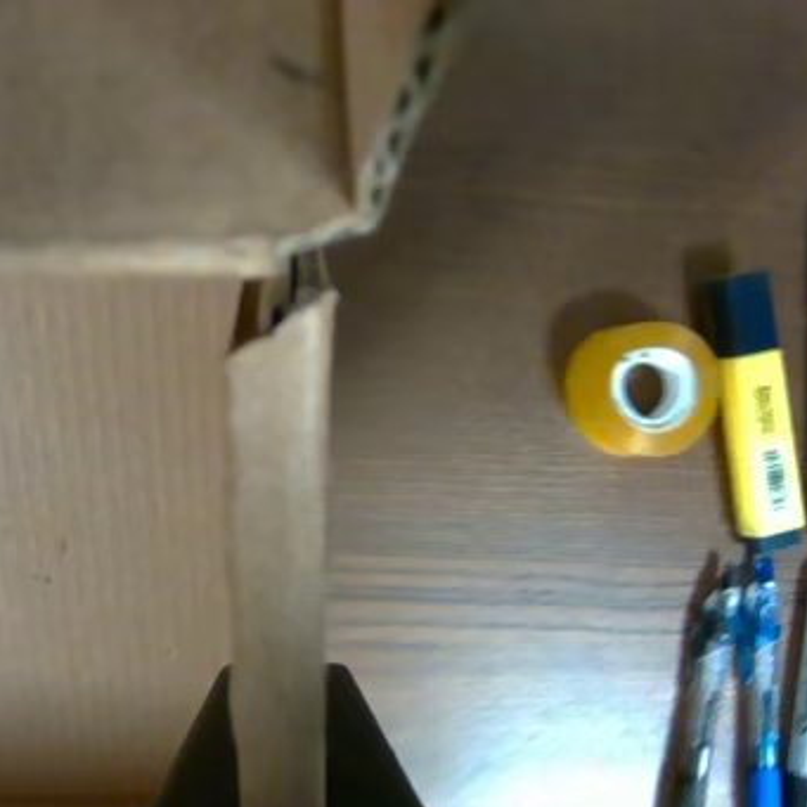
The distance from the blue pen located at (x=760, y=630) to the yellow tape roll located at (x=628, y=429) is 11.0 centimeters.
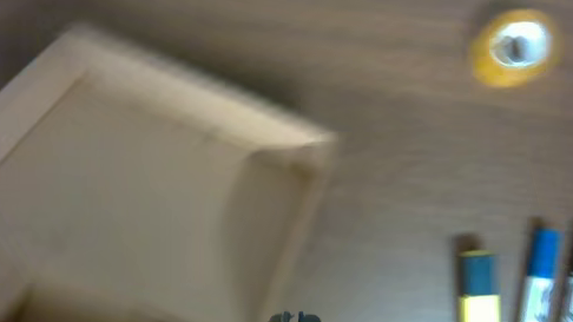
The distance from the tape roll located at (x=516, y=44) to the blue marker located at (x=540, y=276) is 19.0 centimeters.
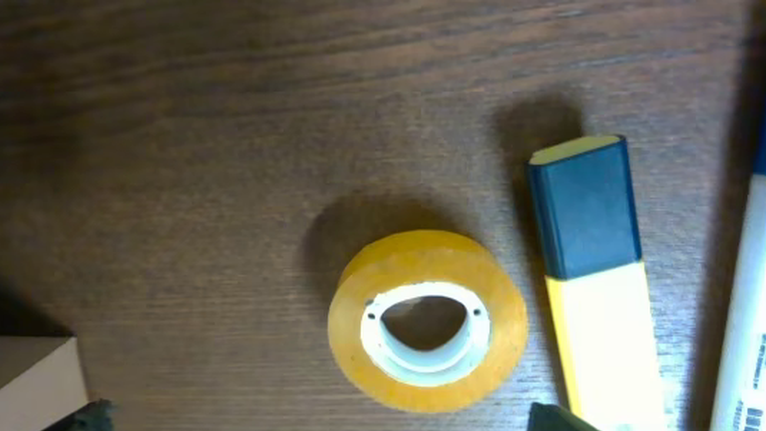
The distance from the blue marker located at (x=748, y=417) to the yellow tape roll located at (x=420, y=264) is 10.9 centimeters.
